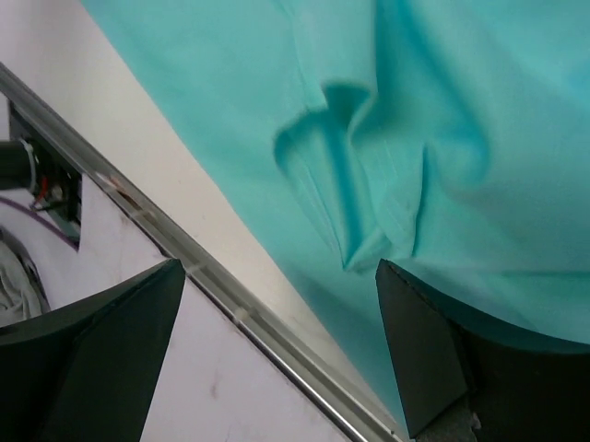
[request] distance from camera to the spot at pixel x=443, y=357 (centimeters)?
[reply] Somewhere near 8.4 centimeters.
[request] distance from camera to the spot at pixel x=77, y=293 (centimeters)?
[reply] Somewhere near 48.0 centimeters.
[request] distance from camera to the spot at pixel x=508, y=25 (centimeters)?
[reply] Somewhere near 14.1 centimeters.
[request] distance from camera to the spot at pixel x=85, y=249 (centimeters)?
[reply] Somewhere near 42.9 centimeters.
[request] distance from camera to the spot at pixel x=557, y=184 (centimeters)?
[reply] Somewhere near 14.0 centimeters.
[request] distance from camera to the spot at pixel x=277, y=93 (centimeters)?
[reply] Somewhere near 21.6 centimeters.
